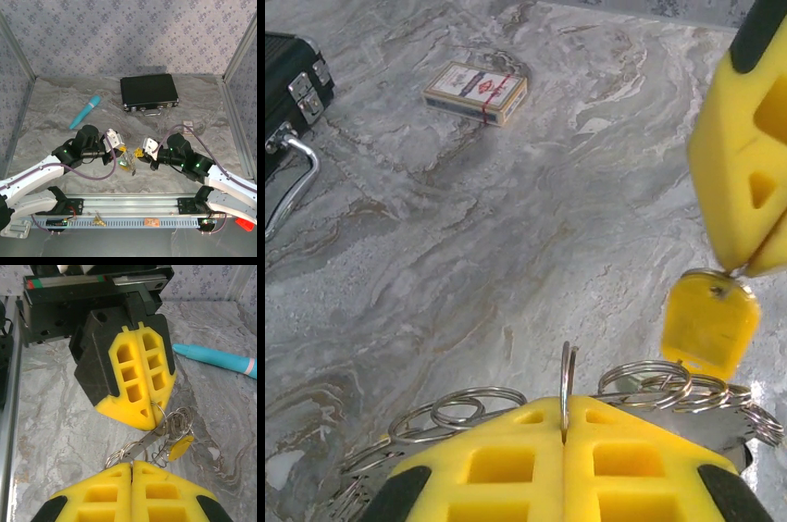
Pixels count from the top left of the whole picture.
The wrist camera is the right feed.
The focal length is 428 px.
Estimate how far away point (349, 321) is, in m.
0.30
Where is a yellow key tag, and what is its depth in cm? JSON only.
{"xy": [707, 325], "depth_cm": 10.5}
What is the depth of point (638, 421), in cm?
7.8
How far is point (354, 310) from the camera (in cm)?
30.1
